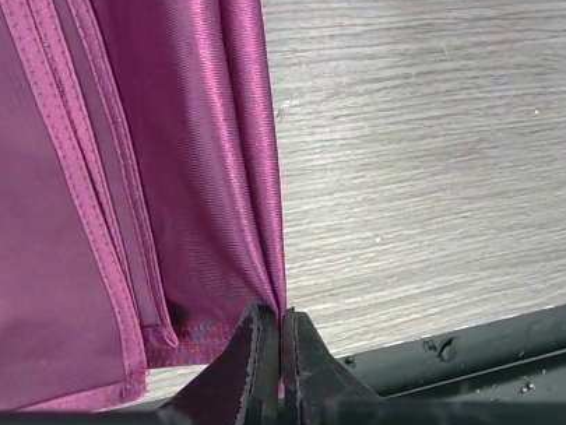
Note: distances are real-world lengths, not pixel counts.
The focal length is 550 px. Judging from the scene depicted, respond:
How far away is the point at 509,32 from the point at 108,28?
168 mm

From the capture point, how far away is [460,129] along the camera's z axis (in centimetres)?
24.2

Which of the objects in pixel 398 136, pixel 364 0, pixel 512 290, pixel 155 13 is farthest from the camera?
pixel 512 290

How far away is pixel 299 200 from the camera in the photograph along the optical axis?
8.98 inches

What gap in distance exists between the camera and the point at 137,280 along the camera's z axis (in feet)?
0.55

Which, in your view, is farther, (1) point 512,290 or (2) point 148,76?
(1) point 512,290

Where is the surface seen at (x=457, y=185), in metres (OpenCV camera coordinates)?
(0.080, -0.012, 0.250)

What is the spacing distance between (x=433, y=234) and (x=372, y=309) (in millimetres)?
45

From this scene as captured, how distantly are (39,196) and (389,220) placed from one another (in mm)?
146

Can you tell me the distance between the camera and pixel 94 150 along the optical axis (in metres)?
0.15

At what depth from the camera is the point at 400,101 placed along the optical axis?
22.9 cm

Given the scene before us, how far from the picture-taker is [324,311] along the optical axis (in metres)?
0.25

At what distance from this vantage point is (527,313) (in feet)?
0.95

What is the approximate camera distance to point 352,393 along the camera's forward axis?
0.09 m

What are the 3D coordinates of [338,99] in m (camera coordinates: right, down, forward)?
(0.022, -0.044, 0.220)

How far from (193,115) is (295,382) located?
0.07 meters

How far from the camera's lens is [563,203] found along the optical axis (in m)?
0.27

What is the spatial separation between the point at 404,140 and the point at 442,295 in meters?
0.08

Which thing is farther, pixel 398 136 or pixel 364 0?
pixel 398 136

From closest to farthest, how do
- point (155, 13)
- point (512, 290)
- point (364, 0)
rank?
point (155, 13) < point (364, 0) < point (512, 290)

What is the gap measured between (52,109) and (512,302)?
23.7 centimetres

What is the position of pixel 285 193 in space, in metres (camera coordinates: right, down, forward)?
(0.001, -0.007, 0.225)

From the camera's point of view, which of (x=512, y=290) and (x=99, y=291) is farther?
(x=512, y=290)
